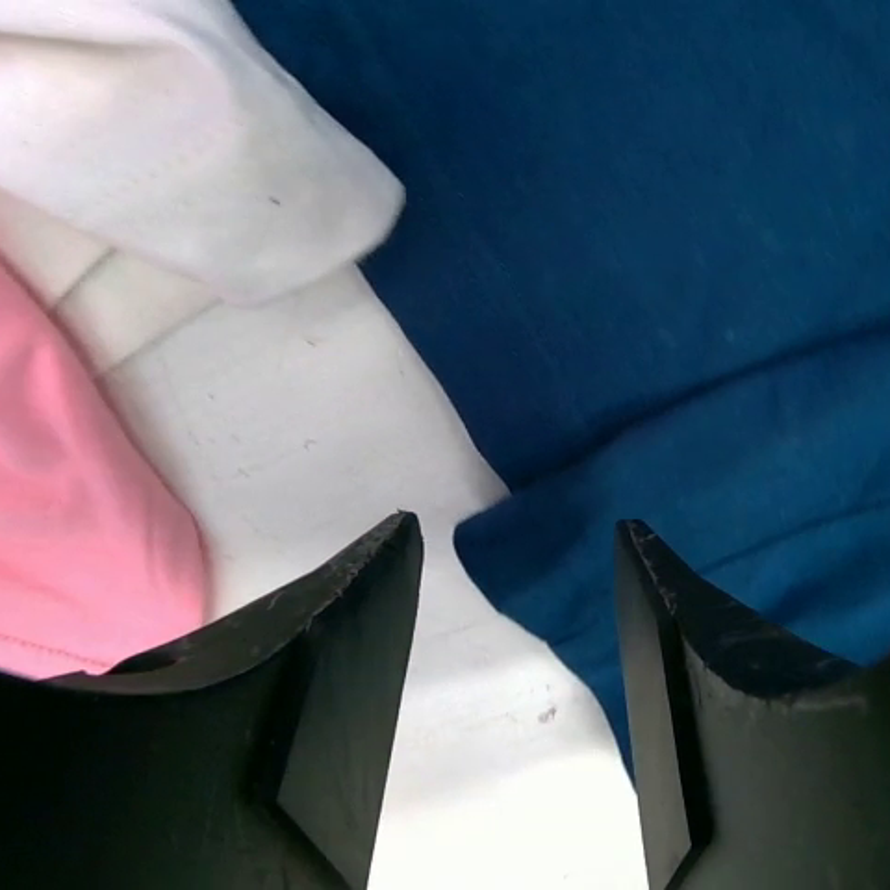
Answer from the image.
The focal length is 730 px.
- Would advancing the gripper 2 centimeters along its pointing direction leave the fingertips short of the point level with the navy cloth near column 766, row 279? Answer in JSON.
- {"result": true}
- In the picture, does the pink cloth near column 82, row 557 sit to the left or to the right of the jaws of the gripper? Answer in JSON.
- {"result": "left"}
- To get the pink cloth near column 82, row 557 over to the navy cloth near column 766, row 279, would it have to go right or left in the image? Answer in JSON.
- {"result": "right"}
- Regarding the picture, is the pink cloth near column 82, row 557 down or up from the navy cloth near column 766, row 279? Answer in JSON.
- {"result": "down"}
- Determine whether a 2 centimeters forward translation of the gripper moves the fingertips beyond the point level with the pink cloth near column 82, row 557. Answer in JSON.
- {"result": true}
